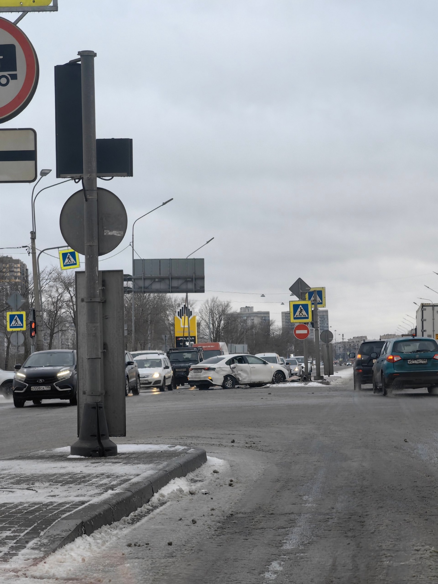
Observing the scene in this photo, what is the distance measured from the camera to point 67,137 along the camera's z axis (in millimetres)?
8336

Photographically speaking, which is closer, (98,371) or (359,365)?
(98,371)

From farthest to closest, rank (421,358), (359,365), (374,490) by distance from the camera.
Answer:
(359,365) → (421,358) → (374,490)

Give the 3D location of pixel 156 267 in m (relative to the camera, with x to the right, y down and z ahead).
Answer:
(-4.75, -1.83, 54.31)

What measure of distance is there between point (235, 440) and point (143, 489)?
16.3 feet

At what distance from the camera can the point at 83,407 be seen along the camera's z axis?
8.05 metres

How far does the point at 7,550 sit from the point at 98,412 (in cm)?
371

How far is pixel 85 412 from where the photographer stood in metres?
7.97

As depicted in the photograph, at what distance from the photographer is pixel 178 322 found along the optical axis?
5650 centimetres

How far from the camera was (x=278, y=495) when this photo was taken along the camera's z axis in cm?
643

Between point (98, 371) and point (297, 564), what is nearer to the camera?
point (297, 564)

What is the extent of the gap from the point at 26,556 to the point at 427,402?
48.7ft

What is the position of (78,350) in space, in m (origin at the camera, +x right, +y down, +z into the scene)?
(-1.63, 0.68, 8.34)

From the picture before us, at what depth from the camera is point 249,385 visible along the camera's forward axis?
3344 centimetres

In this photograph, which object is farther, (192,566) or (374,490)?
(374,490)

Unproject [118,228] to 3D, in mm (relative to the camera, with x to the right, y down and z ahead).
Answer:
(-1148, -727, 8172)

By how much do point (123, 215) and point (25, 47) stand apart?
302cm

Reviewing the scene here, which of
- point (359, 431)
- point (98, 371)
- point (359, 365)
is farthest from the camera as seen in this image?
point (359, 365)

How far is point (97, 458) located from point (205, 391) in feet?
64.2

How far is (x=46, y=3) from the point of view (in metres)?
5.39

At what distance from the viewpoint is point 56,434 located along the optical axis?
40.2 feet

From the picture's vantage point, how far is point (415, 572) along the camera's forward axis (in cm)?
407

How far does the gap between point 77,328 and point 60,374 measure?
1267cm
